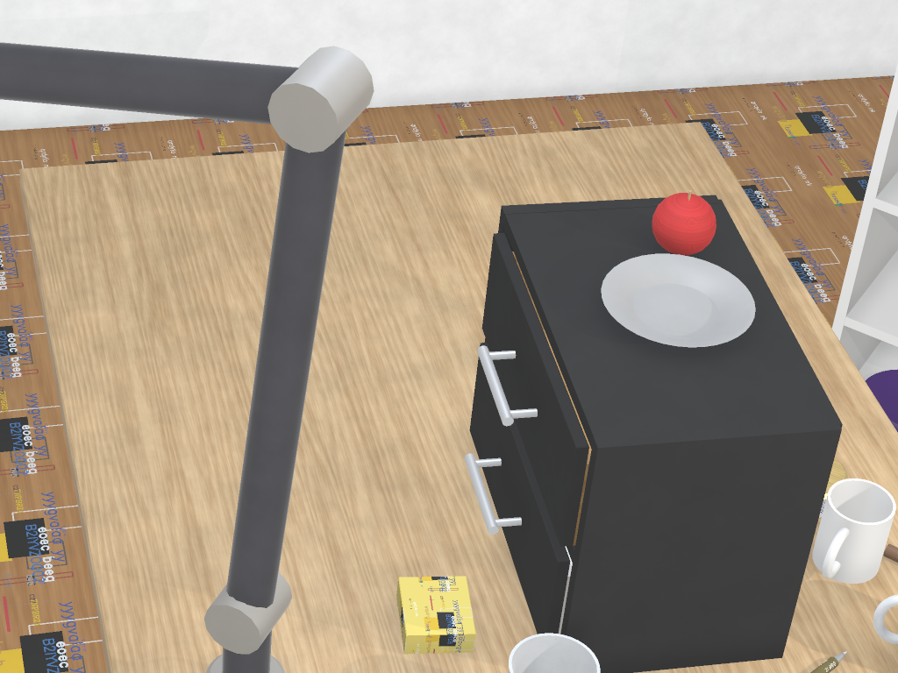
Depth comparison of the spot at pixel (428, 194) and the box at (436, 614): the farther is the spot at pixel (428, 194).
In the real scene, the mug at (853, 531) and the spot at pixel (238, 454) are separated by 0.64 m, point to point.
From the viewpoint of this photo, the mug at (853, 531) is 2.14 m away.
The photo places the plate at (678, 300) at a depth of 2.04 m.
